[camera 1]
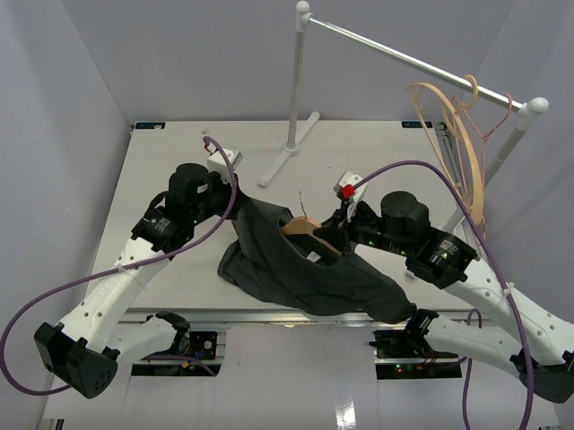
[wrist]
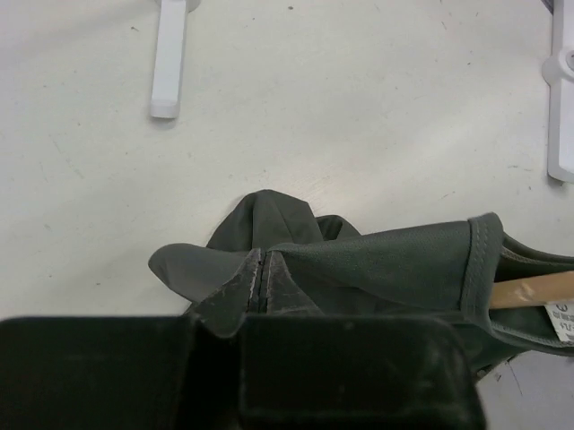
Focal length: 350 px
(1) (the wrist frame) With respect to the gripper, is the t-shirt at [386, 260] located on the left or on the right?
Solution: right
